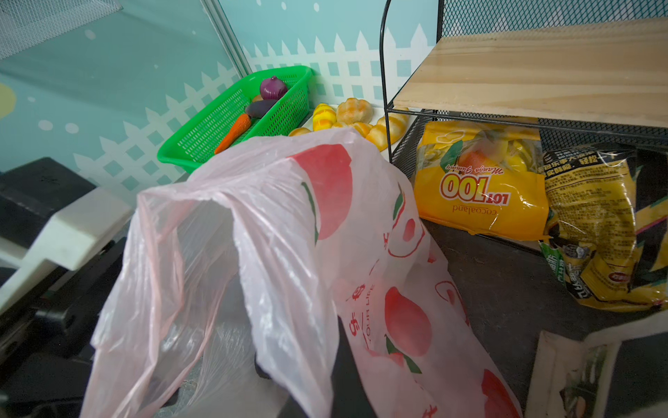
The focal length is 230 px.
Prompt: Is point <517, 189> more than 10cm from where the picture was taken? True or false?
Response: True.

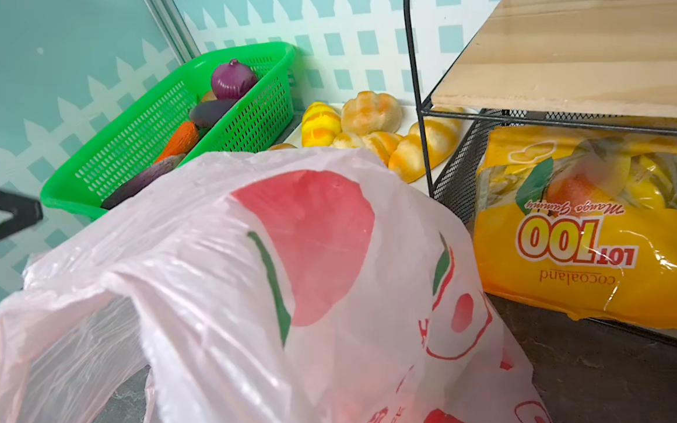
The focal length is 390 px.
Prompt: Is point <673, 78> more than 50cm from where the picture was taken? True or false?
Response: False.

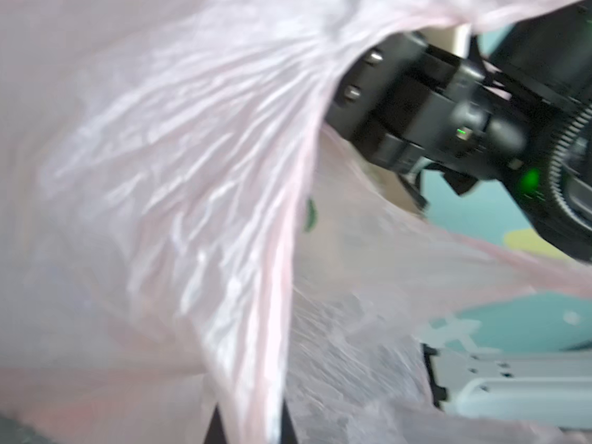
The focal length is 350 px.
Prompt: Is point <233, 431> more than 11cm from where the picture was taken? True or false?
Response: False.

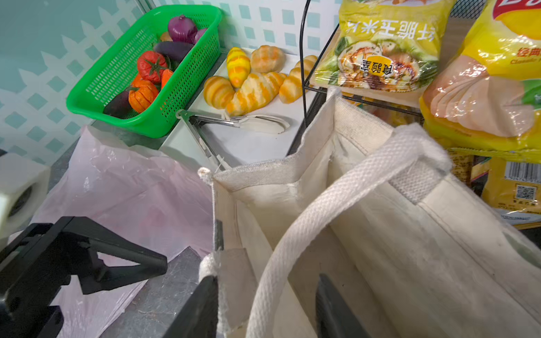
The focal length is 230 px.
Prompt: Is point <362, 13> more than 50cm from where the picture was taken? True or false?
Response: False.

